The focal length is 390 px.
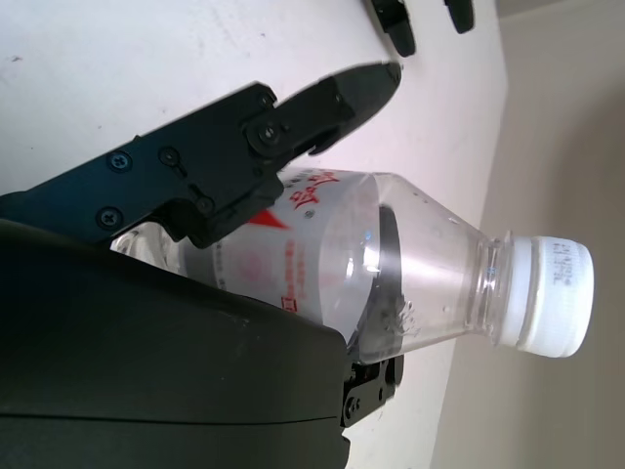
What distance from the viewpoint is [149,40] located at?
0.580ft

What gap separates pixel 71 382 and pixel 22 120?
0.133 meters

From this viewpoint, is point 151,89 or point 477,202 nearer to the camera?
point 151,89

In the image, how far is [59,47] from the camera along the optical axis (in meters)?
0.147

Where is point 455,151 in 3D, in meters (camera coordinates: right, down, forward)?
(0.211, -0.130, 0.598)

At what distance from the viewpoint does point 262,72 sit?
0.241 meters

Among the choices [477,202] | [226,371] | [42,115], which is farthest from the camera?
[477,202]

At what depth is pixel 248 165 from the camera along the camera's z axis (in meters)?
0.082

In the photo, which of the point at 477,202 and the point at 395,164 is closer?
the point at 395,164

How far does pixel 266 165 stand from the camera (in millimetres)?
85

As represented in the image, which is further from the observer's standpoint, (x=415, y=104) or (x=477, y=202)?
(x=477, y=202)

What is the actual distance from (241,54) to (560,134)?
919 millimetres

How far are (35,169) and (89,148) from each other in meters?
0.022

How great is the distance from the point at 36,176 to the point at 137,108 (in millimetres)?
53

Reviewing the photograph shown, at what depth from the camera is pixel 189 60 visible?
0.196 metres

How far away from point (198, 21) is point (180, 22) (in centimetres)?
1.2

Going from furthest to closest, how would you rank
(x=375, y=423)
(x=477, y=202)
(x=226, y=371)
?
(x=477, y=202)
(x=375, y=423)
(x=226, y=371)

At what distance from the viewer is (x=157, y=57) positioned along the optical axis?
7.11 inches

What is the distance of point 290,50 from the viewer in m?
0.261

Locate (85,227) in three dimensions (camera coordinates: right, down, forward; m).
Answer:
(-0.041, -0.001, 0.066)

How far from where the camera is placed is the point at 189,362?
0.199 feet

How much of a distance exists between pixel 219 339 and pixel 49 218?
0.114ft

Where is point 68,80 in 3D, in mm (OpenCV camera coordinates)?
(-99, -61, 150)
